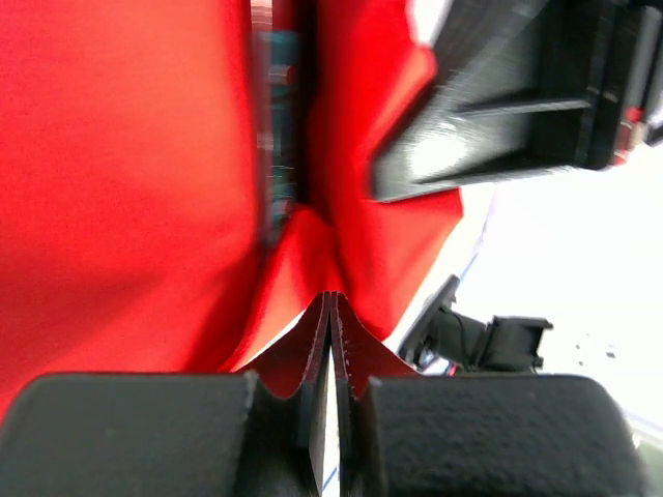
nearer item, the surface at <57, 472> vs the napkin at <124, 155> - The surface at <57, 472>.
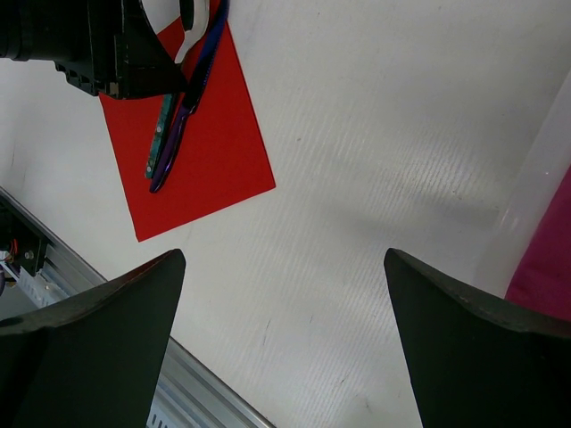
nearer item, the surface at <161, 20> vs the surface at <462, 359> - The surface at <462, 359>.
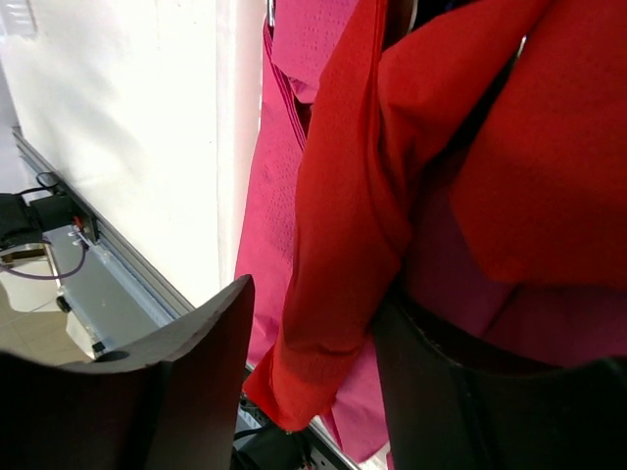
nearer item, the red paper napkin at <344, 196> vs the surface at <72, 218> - The red paper napkin at <344, 196>.
